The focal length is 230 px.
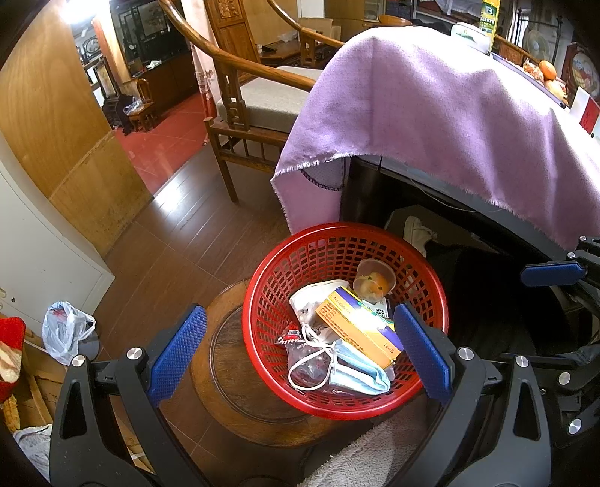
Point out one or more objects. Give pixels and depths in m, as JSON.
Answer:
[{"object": "red basket", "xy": [259, 300], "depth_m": 0.226}, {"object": "yellow box", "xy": [356, 326], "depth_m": 0.214}, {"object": "face mask", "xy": [360, 371], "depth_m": 0.192}, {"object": "plastic cup", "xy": [375, 281], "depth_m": 0.268}]

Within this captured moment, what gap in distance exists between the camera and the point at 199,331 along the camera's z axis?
0.098m

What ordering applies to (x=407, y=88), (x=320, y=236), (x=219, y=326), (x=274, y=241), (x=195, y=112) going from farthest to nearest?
1. (x=195, y=112)
2. (x=274, y=241)
3. (x=219, y=326)
4. (x=320, y=236)
5. (x=407, y=88)

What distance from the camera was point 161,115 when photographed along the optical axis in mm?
2246

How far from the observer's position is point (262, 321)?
231 mm

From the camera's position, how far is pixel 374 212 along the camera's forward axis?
0.938 feet

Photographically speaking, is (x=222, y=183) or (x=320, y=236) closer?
(x=320, y=236)

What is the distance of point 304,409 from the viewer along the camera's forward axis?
155 millimetres

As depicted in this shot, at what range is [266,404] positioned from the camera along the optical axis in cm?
30.0

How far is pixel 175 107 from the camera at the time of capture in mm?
2295

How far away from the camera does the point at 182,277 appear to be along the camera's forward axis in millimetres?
852

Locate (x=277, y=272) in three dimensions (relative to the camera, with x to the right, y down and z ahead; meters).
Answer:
(-0.025, 0.035, 0.252)

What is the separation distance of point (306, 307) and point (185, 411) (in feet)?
2.193

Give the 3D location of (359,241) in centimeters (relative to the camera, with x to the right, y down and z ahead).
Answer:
(6.8, 0.2, 26.6)

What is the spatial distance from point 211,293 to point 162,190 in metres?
0.828

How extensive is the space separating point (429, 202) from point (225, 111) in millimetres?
701

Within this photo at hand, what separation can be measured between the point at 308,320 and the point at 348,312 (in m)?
0.074

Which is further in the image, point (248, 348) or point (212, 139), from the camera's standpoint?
point (212, 139)
